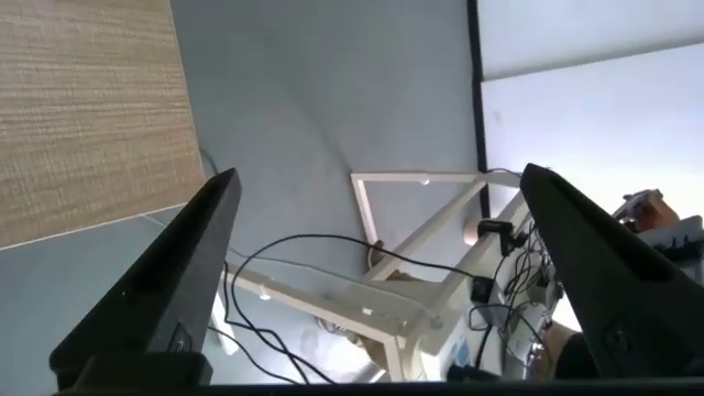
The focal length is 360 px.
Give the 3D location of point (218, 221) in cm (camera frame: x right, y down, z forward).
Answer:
(-3.7, 0.7, 10.0)

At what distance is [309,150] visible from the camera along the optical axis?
1501 mm

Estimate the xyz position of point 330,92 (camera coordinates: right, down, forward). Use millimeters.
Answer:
(-88, -460, 1581)

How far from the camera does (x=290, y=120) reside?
141.3 cm

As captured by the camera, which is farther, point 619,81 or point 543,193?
point 619,81

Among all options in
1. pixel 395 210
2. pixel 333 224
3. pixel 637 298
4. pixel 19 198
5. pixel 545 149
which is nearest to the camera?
pixel 637 298

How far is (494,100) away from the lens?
2.956 meters

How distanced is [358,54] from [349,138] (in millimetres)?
406

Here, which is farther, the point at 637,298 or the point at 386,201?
the point at 386,201

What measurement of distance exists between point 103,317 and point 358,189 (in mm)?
1693

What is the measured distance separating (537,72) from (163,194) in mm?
3040

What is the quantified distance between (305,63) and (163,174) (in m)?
1.303

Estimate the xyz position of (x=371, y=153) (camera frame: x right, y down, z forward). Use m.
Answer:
(0.105, -0.223, 1.831)

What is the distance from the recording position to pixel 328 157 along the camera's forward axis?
159.2 cm

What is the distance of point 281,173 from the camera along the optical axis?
54.96 inches

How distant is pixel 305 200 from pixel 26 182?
1294 mm

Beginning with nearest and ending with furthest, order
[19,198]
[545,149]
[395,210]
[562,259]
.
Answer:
[562,259]
[19,198]
[395,210]
[545,149]

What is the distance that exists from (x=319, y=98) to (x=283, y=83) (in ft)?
0.652

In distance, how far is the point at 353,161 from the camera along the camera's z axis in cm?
172.7

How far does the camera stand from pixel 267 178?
134.6 centimetres

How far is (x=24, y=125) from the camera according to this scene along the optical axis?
20.9 cm

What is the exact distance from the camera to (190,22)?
1103 mm
